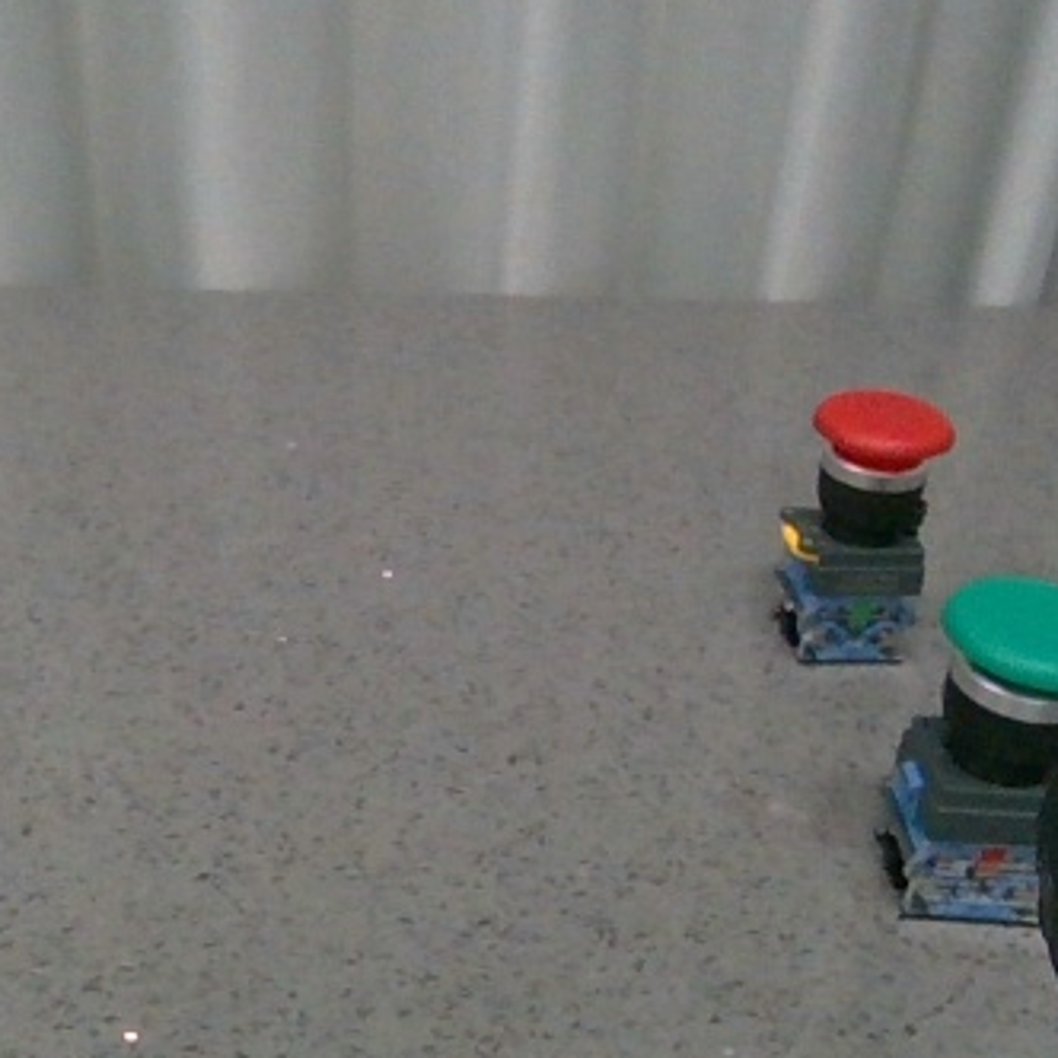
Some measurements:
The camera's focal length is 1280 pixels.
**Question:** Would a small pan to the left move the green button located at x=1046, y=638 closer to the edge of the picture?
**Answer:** yes

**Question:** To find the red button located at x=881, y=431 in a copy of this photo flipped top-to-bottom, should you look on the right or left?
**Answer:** right

